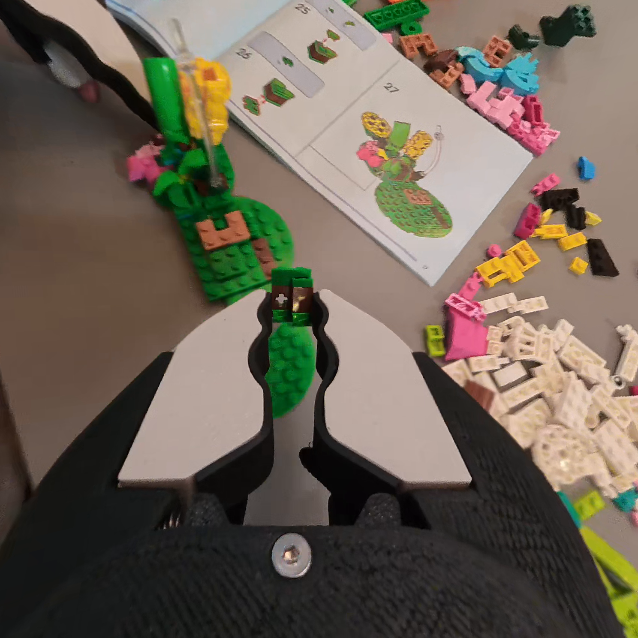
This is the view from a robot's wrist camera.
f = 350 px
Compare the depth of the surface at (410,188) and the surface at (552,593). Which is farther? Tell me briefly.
I'd go with the surface at (410,188).
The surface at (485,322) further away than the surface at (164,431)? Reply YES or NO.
YES
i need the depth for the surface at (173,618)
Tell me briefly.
1.7 in or so.
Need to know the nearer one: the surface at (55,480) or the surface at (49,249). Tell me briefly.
The nearer one is the surface at (55,480).
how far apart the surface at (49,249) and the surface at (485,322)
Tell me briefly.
Around 9.6 in.
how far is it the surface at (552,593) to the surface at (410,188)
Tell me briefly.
My estimate is 8.2 in.
